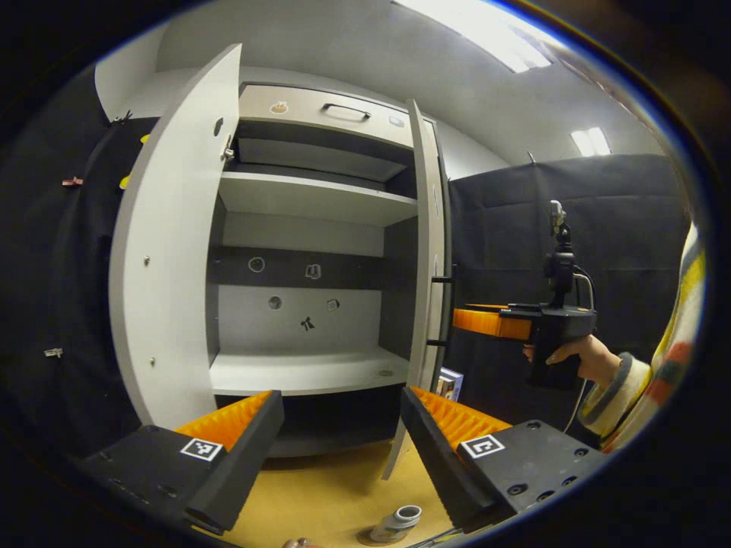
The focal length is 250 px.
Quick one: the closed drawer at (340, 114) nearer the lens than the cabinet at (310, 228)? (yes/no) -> Yes
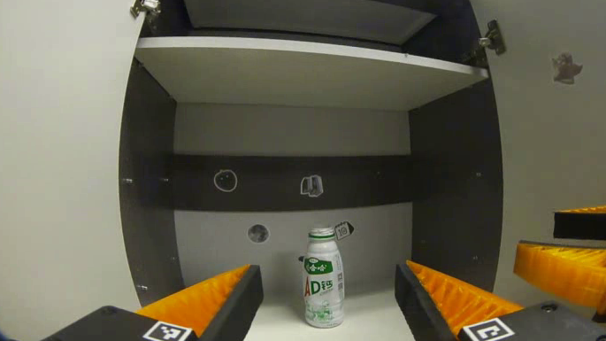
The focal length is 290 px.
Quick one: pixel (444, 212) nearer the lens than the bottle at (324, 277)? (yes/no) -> No
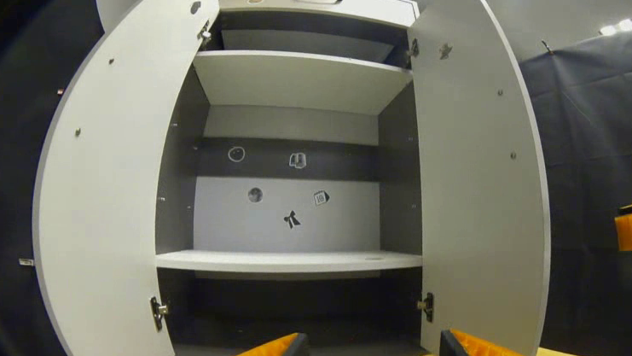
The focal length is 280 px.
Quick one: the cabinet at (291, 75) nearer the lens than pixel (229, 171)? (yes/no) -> Yes
